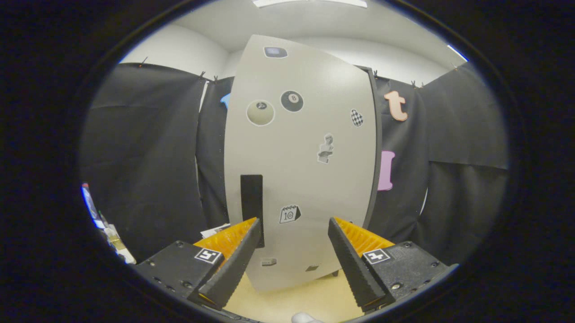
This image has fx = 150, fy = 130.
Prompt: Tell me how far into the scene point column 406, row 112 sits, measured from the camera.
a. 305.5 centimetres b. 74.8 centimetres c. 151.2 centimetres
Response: b.

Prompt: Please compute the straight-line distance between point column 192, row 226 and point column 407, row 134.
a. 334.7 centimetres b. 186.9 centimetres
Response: b.

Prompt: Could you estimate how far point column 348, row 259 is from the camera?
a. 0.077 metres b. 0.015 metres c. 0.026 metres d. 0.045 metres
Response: a.

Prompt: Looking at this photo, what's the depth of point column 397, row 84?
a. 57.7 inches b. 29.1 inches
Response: b.

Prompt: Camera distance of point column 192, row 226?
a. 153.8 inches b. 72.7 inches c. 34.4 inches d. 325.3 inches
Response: c.

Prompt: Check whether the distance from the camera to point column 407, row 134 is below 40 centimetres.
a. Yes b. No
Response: b.

